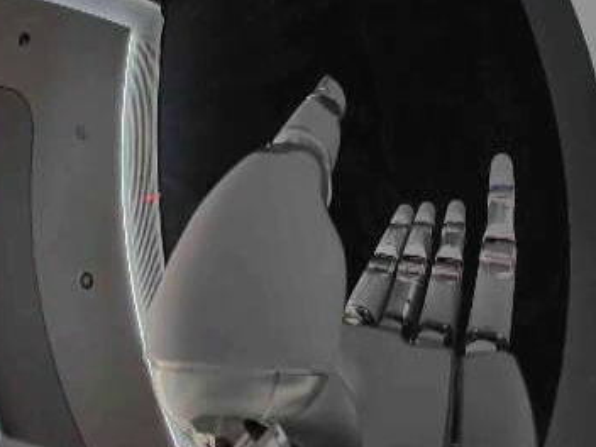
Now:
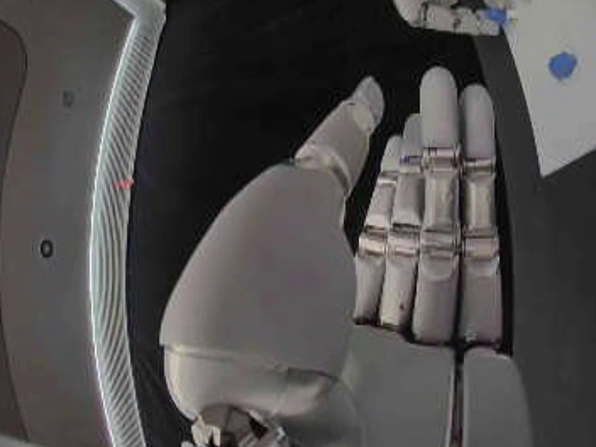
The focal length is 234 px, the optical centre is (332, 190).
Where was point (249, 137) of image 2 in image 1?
[268, 127]
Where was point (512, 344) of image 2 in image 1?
[563, 340]
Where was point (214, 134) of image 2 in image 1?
[231, 130]
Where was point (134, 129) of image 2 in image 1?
[152, 141]
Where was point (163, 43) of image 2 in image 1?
[165, 46]
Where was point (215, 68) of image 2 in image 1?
[222, 59]
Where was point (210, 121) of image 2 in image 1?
[226, 116]
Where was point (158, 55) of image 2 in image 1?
[163, 58]
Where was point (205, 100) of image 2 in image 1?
[217, 96]
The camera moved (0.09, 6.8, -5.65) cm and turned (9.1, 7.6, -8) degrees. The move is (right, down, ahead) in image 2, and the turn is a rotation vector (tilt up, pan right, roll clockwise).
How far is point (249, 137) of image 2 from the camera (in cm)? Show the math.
In image 1: (268, 127)
Lens distortion: too large to triangulate
Estimated depth ≈ 82.8 cm
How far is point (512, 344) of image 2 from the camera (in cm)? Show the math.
In image 1: (563, 340)
Lens distortion: too large to triangulate
Estimated depth ≈ 29.7 cm
